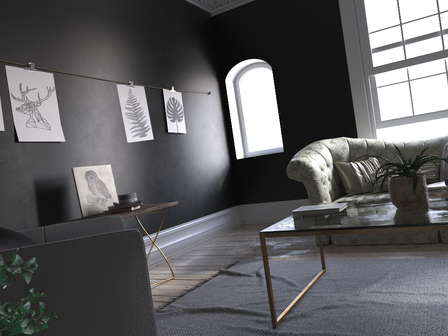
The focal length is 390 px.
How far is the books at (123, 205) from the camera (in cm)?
346.5
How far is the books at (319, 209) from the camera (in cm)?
250.4
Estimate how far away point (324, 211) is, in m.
2.544
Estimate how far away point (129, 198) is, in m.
3.420
